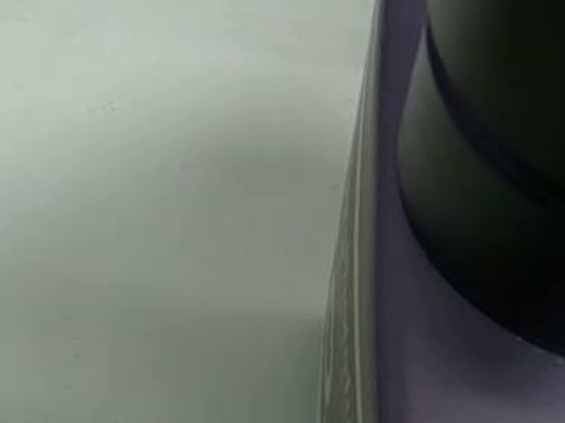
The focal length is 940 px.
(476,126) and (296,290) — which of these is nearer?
(476,126)

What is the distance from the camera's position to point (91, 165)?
0.20 meters

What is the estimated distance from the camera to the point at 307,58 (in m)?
0.21

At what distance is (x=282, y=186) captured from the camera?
7.81 inches

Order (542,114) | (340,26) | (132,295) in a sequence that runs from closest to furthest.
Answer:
1. (542,114)
2. (132,295)
3. (340,26)

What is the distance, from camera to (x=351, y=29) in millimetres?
220

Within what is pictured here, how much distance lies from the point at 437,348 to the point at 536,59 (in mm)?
27

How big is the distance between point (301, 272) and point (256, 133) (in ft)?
0.11

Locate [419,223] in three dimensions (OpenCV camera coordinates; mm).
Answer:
(10, 1, 74)

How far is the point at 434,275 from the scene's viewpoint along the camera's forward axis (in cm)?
7.4

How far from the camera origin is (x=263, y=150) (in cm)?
20.3

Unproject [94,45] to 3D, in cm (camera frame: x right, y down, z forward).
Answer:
(-4.4, -3.9, 21.5)

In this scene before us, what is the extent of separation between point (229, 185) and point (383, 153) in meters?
0.12

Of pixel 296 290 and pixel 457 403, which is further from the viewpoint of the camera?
pixel 296 290

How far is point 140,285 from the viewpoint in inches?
7.30

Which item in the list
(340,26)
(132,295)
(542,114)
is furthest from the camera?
(340,26)

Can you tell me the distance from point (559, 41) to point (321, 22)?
17.6cm

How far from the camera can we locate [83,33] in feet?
0.71

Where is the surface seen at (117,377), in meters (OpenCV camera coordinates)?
(-0.032, 0.032, 0.176)

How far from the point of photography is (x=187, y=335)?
18.1 cm

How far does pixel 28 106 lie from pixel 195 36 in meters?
0.04

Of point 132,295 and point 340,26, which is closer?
point 132,295
